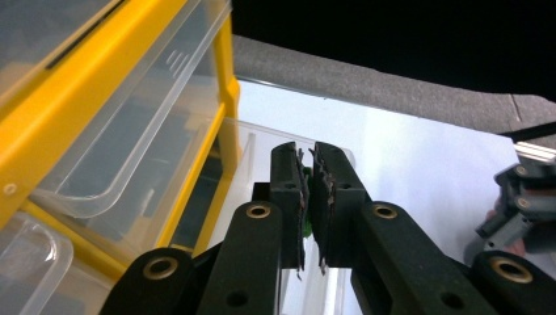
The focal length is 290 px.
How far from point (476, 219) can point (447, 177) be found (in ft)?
0.17

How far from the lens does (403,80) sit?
1327 millimetres

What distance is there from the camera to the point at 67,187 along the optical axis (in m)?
0.07

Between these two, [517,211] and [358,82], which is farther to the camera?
[358,82]

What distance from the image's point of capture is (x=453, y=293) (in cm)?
4.9

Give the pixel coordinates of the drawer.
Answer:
(253, 154)

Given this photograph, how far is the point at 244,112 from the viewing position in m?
0.36

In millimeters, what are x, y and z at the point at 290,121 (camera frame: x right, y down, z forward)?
(15, -46, 357)

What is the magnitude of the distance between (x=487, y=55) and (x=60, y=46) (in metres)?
1.42

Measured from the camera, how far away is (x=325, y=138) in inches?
13.65

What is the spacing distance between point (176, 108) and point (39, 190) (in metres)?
0.08

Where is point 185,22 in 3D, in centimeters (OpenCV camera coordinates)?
(-3.6, -5.3, 11.1)

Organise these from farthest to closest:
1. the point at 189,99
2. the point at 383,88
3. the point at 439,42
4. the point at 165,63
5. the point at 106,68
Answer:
the point at 383,88 → the point at 439,42 → the point at 189,99 → the point at 165,63 → the point at 106,68

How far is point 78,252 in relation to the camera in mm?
91

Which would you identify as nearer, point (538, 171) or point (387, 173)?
point (538, 171)

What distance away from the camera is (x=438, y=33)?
1084 mm

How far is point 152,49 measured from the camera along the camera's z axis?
0.10m
